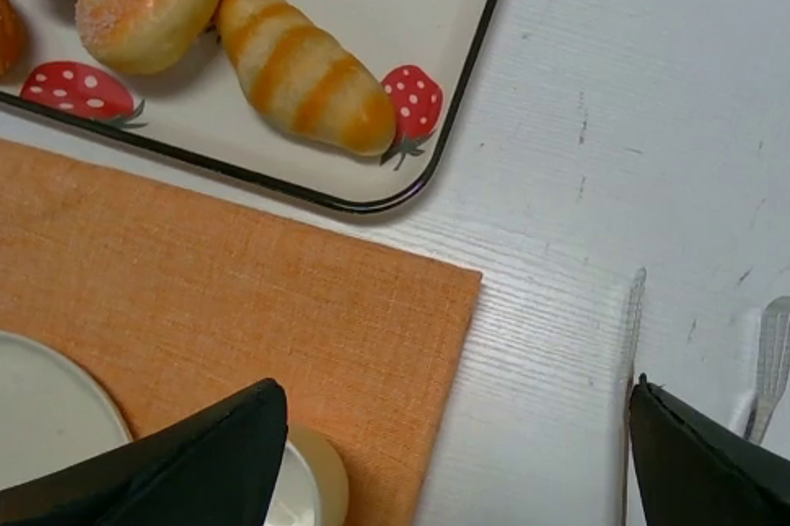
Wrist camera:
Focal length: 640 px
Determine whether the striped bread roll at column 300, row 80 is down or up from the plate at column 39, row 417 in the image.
up
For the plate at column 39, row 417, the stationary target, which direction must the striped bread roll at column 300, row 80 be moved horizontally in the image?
left
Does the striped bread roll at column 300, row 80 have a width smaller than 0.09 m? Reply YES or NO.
YES.
